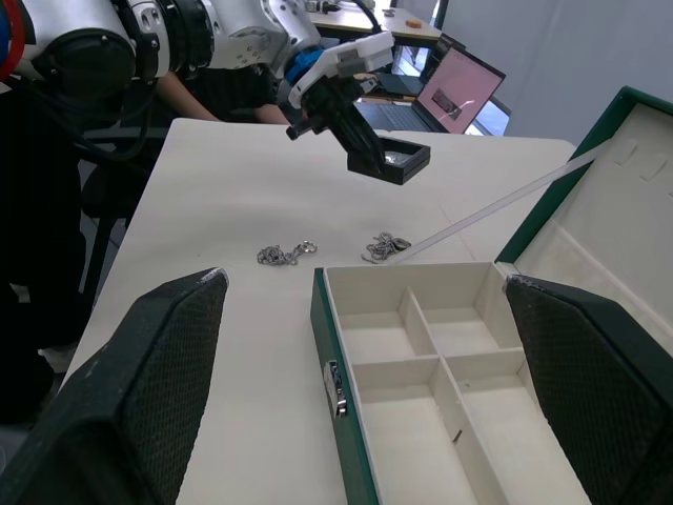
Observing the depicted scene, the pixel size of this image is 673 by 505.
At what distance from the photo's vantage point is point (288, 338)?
13.61 inches

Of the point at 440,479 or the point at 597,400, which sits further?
the point at 440,479

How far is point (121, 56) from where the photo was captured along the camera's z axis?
28.8cm

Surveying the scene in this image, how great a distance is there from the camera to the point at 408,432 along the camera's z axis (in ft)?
0.94

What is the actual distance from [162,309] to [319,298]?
248mm

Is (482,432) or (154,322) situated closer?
(154,322)

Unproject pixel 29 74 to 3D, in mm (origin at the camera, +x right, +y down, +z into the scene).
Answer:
(-209, -121, 277)

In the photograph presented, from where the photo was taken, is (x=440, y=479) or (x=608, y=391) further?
(x=440, y=479)

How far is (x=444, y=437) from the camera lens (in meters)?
0.29

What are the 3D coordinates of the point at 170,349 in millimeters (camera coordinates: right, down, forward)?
(-28, 16, 69)

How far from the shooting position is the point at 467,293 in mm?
379

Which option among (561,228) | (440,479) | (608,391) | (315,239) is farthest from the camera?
(315,239)

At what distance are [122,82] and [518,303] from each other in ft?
1.05

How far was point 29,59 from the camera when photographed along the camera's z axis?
0.27m

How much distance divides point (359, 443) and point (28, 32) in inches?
12.59

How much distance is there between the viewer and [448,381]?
0.29 m

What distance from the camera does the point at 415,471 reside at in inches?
10.45

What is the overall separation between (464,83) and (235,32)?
32.16 inches

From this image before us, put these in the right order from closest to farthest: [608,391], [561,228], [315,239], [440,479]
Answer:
[608,391], [440,479], [561,228], [315,239]

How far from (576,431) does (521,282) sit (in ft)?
0.11

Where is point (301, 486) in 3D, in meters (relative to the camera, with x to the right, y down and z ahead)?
(-0.023, 0.147, 0.257)

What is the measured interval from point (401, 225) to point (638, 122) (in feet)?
0.83

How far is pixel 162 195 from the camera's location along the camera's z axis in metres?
0.49
